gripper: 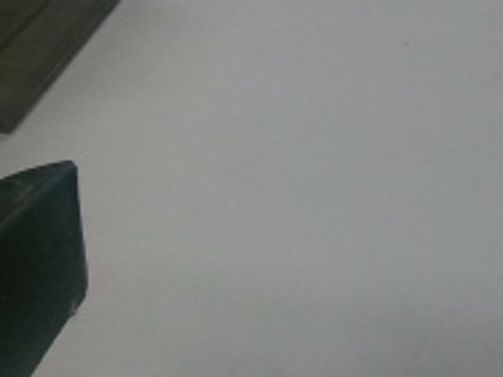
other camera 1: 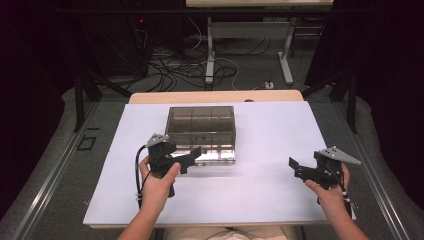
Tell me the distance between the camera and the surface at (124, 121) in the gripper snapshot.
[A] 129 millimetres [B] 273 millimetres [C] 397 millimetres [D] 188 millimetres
B
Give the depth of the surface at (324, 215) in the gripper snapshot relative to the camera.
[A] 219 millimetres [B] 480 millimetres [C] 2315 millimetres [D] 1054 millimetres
A
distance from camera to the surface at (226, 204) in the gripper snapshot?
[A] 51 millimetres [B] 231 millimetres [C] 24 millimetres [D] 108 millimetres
B
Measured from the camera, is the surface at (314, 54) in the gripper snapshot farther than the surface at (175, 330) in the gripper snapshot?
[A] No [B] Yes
B
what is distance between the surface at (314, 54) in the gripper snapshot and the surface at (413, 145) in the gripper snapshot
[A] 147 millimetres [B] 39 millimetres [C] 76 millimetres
C
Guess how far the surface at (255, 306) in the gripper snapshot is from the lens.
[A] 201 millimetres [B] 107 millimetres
A
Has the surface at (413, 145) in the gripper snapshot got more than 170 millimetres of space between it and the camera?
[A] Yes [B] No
A
